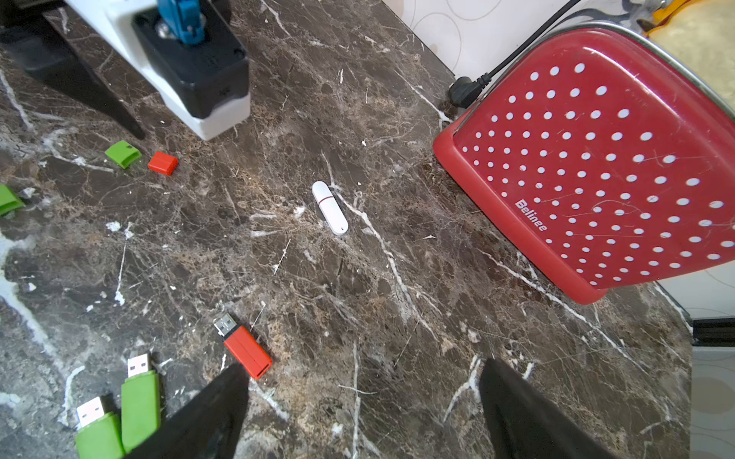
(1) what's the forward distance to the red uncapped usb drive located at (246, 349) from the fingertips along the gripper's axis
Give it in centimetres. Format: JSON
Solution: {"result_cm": 7.8}
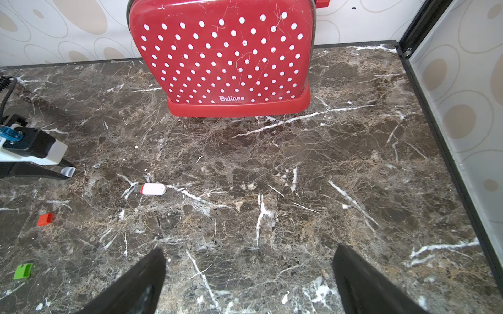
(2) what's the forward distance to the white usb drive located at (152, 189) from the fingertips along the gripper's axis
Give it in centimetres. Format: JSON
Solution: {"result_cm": 18.2}
